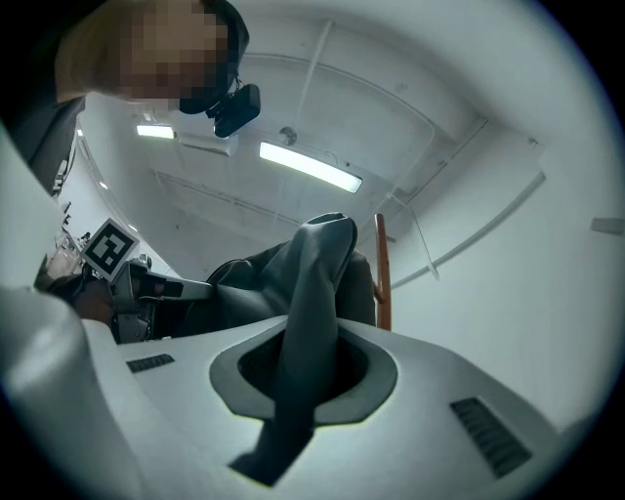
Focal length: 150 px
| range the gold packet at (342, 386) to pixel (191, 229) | not visible |
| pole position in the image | (382, 273) |
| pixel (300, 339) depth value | 0.08m |
